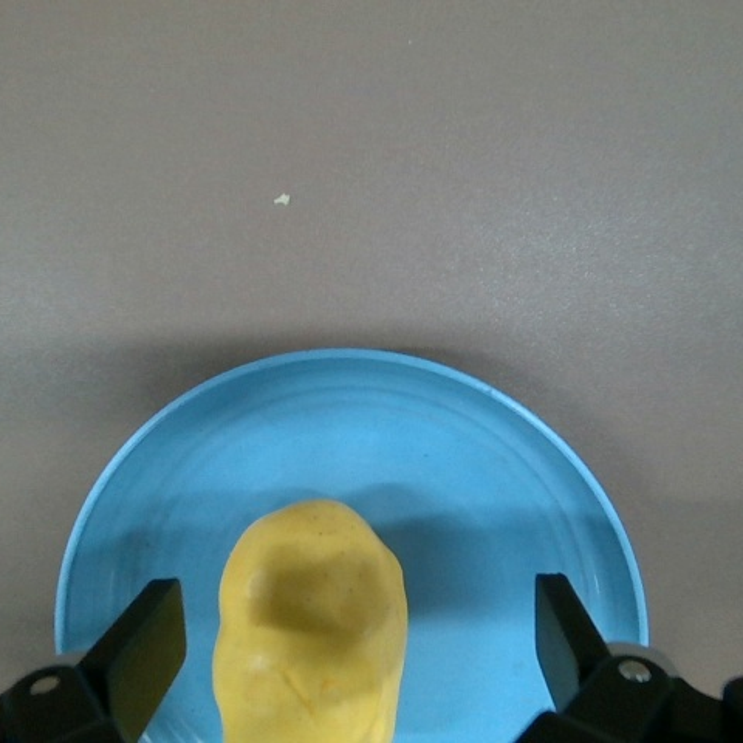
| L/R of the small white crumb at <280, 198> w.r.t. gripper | Left |
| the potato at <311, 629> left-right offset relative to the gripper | Left 1.3 cm |
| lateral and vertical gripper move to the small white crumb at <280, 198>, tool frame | Left 3.1 cm, up 11.5 cm |
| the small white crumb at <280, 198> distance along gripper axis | 6.1 cm |
